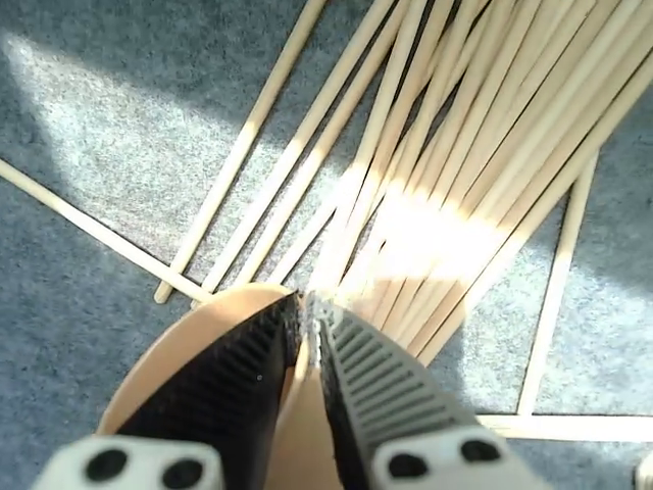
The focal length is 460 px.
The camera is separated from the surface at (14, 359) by 23.2 cm.
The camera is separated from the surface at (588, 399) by 20.3 cm.
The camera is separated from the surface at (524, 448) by 21.2 cm.
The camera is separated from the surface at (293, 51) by 18.8 cm.
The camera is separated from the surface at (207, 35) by 19.0 cm.
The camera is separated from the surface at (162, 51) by 19.2 cm.
